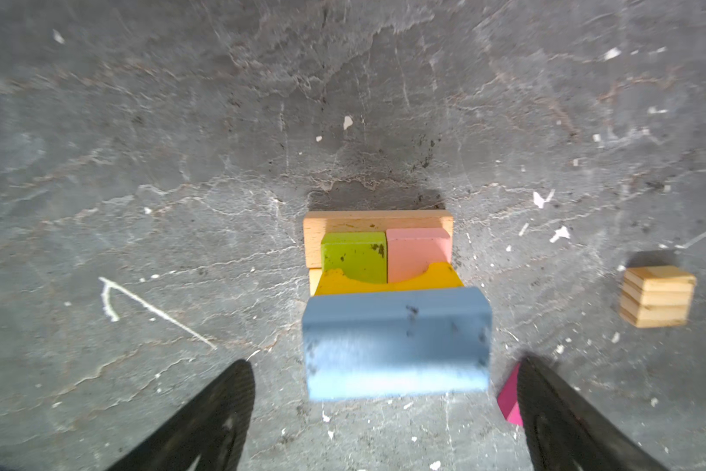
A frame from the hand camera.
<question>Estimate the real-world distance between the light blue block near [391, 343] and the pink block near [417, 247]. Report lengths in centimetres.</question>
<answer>4.9 cm</answer>
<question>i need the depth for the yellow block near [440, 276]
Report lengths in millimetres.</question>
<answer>120 mm</answer>
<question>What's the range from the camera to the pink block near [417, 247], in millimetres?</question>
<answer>133 mm</answer>
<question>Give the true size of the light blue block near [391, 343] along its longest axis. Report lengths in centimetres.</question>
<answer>5.9 cm</answer>
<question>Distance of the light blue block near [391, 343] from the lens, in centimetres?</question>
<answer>9.1 cm</answer>
